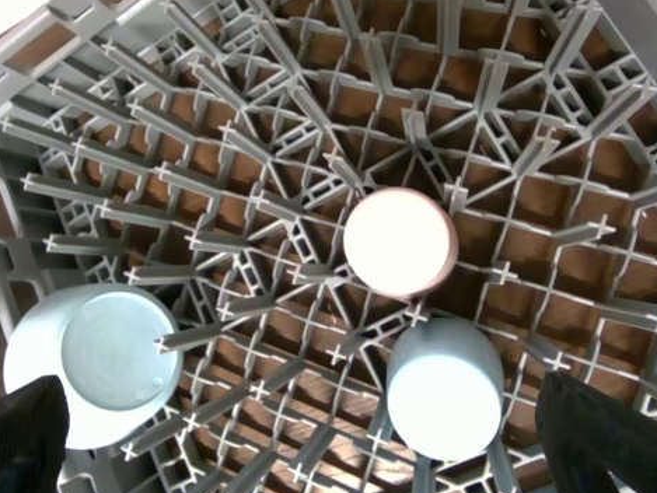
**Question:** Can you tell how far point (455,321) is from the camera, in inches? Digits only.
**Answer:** 12.1

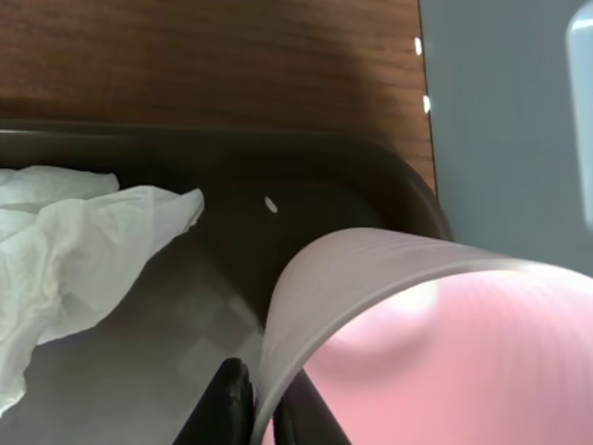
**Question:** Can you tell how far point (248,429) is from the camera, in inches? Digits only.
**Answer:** 2.9

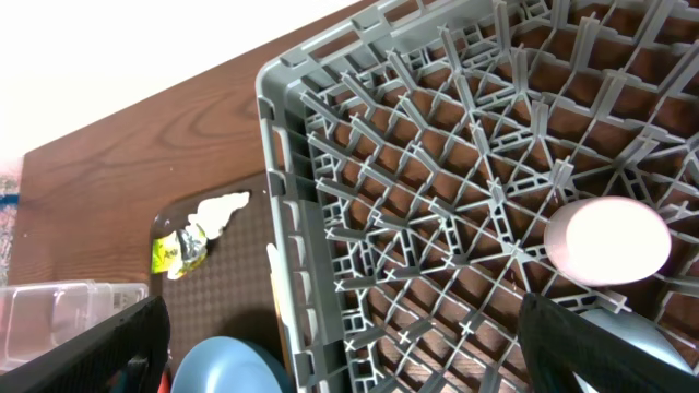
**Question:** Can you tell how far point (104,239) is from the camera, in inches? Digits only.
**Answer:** 26.3

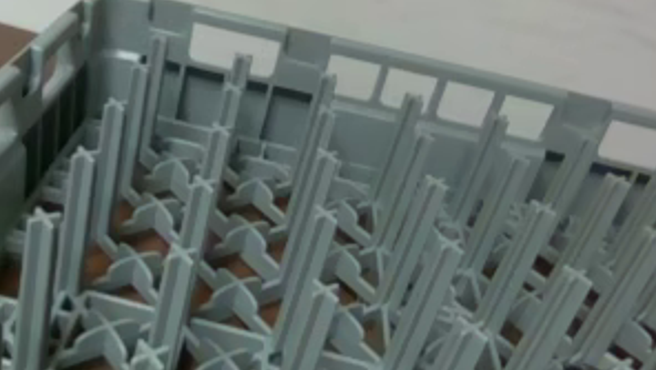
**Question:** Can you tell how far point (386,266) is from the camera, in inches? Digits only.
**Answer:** 17.0

